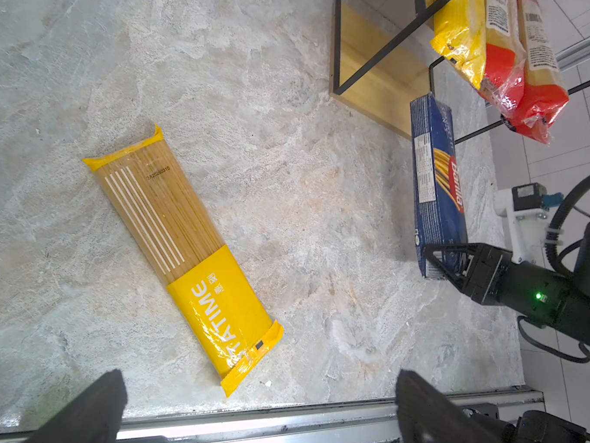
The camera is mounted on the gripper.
- How far is it from the fingertips to the Barilla box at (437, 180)?
1) 80.1 cm 2) 150.2 cm 3) 22.8 cm 4) 42.8 cm
- 4
